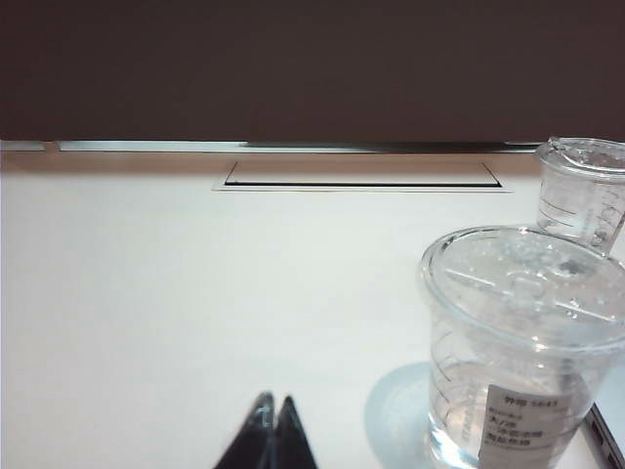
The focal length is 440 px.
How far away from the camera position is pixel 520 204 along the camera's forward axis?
1.815 feet

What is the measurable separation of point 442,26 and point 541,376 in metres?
0.572

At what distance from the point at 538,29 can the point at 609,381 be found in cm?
52.0

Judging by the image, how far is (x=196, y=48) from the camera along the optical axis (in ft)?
2.150

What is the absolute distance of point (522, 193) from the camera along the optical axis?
1.907 ft

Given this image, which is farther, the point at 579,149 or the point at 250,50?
the point at 250,50

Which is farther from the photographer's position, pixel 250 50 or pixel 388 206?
pixel 250 50

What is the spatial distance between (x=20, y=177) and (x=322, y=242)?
48.3 centimetres

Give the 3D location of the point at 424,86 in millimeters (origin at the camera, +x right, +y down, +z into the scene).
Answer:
(155, -223, 666)

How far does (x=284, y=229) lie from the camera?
0.503 meters

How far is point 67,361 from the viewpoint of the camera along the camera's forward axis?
325mm

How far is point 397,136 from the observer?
2.330ft

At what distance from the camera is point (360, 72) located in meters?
0.660

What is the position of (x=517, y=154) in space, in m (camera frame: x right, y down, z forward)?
(0.315, -0.130, 0.715)

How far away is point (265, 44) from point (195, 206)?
0.268 m

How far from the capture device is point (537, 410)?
0.180 metres

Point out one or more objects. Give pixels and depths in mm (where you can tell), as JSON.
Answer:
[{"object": "coffee cup", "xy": [518, 362], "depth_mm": 171}, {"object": "cable hatch", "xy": [361, 176]}]

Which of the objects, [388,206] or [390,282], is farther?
[388,206]
